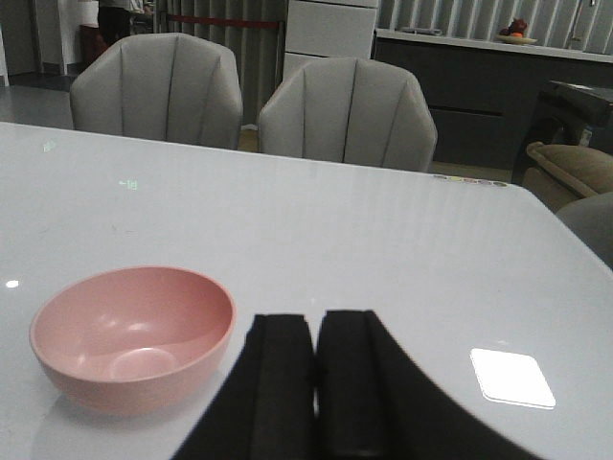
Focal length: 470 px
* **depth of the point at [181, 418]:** 33.2 centimeters
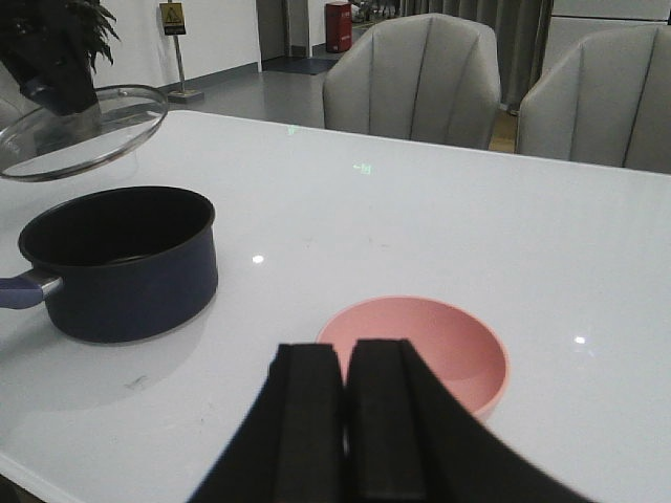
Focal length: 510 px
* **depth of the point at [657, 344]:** 46.0 centimeters
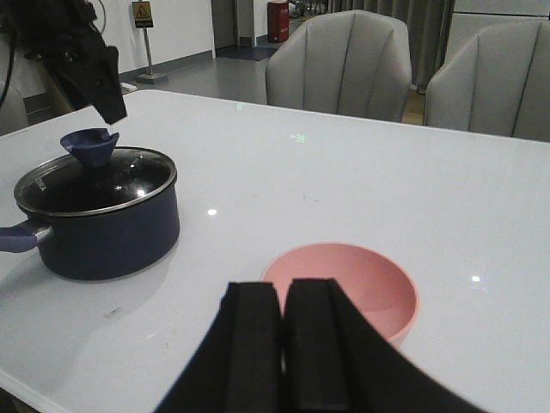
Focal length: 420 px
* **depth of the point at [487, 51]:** 117.3 centimeters
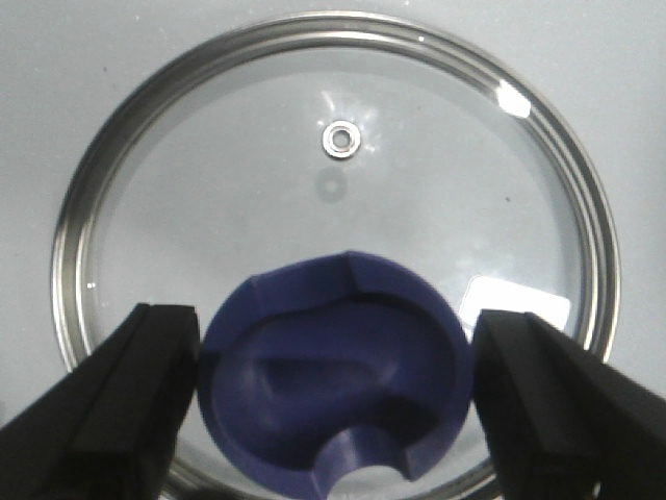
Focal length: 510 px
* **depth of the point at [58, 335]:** 16.6 centimeters
